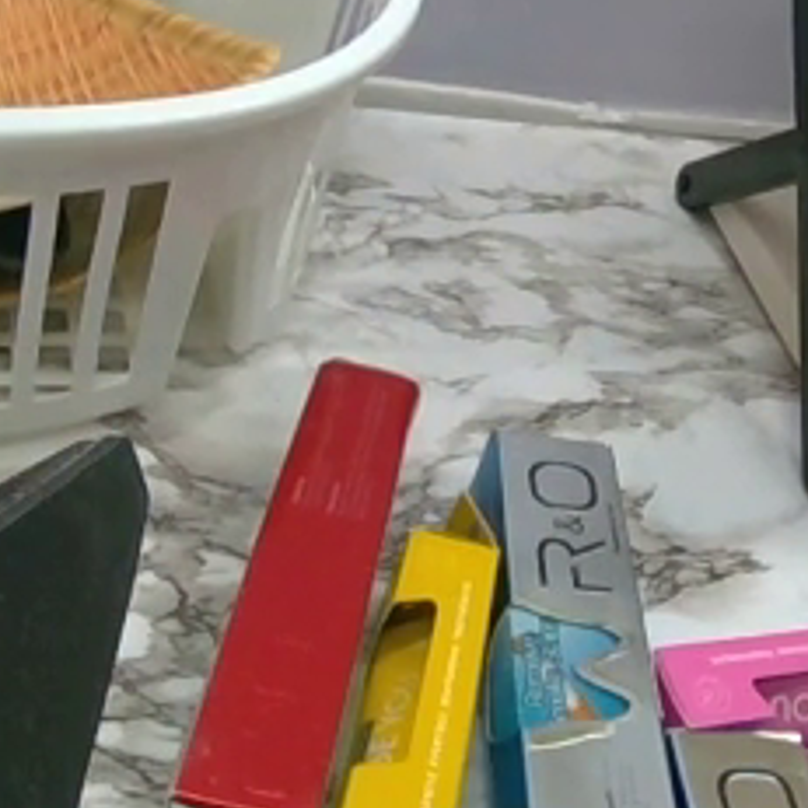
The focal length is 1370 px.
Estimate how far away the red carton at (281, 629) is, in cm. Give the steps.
Real size ≈ 3.9 cm
Endpoints: (233, 616), (357, 651)
Apparent size = √((357 - 233)² + (651 - 616)²) = 129 px
Depth = focal length · real size / apparent size = 1370 · 3.9 / 129 = 41.4 cm
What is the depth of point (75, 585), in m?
0.129
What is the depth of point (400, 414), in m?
0.502
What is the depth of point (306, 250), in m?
0.607
